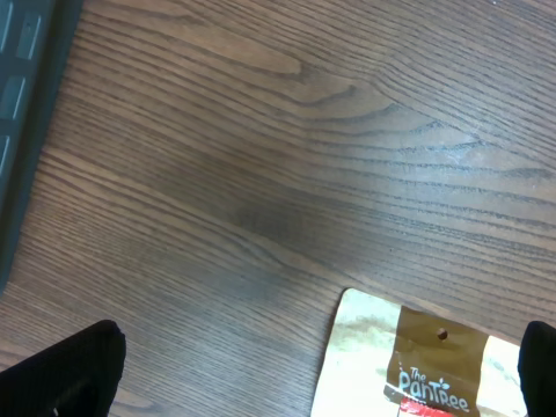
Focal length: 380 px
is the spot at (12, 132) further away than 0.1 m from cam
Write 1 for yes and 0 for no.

1

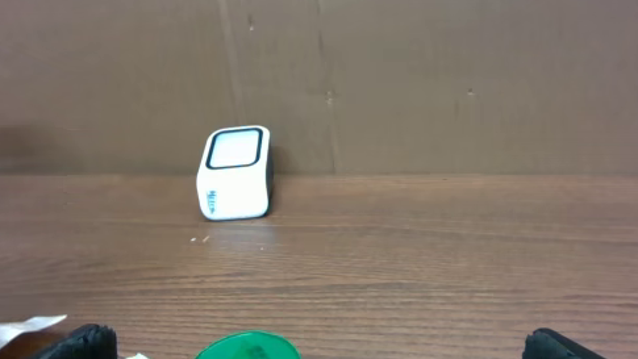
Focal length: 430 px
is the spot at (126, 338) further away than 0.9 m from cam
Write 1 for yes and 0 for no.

0

